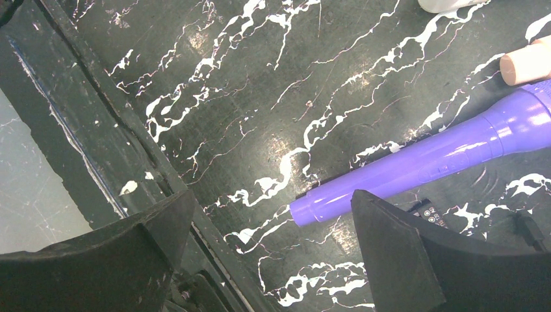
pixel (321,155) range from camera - 27.3 centimetres
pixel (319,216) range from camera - 25.1 centimetres
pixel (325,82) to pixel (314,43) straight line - 3.8 centimetres
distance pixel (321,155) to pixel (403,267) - 18.8 centimetres
